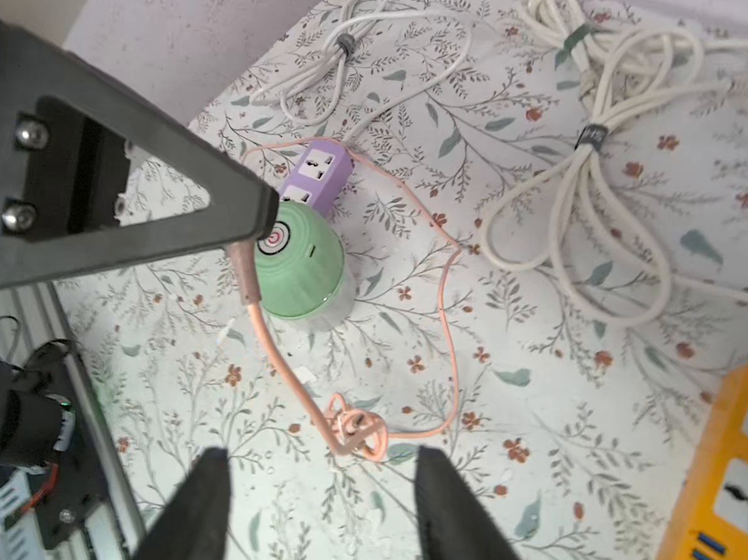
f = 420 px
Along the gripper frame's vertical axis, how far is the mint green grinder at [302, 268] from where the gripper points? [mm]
down by 81 mm
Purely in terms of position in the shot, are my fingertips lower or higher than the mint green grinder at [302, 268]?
lower
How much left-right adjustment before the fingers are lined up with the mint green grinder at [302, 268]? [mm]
left by 18 mm
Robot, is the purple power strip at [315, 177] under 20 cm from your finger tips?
no
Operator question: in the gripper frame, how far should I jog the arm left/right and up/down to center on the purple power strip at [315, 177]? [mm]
left by 12 mm, down by 69 mm
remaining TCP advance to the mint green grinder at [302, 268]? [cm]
22 cm
